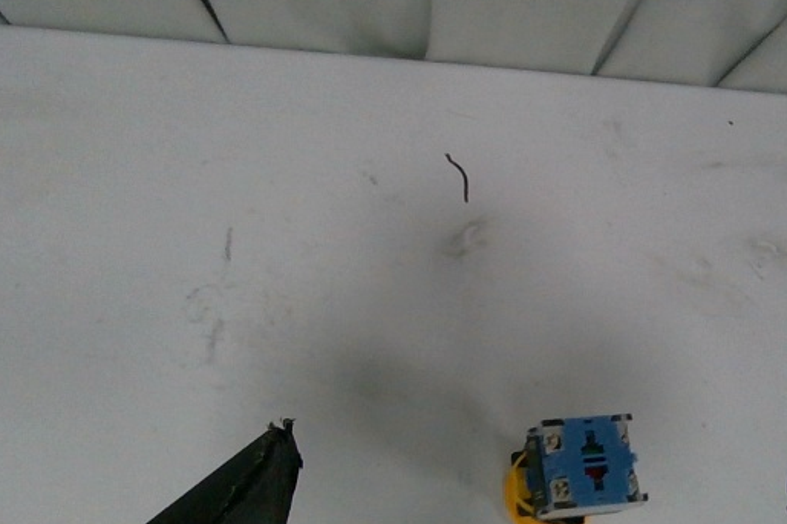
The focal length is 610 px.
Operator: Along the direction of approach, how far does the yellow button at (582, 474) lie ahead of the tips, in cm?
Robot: Approx. 6.7 centimetres.
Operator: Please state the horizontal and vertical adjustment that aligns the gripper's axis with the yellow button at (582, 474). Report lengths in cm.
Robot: Right: 2.4 centimetres / down: 7.8 centimetres.
